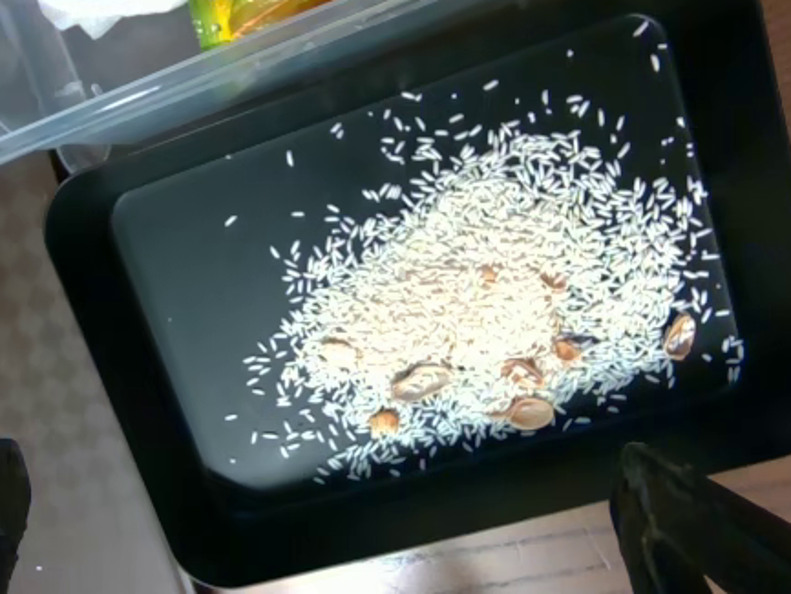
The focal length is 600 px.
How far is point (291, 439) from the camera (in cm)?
28.1
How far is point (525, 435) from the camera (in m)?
0.27
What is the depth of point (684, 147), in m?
0.24
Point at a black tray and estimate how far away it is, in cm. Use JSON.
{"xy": [258, 527], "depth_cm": 28.6}
